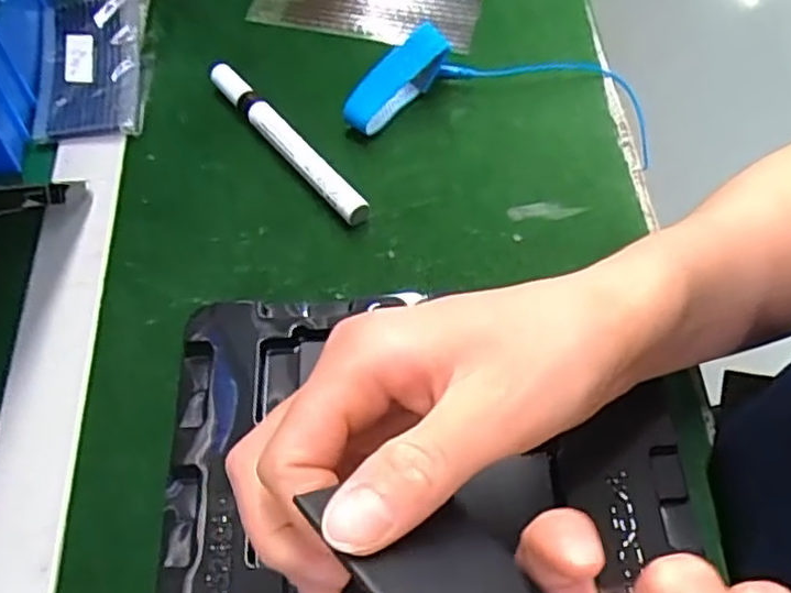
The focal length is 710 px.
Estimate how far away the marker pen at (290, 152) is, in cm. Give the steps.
Edge pixels: (211, 67), (365, 221)
True span across the line of sight ≈ 12.5 cm
Apparent span = √((365 - 211)² + (221 - 67)²) = 218 px
Depth = focal length · true span / apparent span = 710 · 12.5 / 218 = 40.7 cm
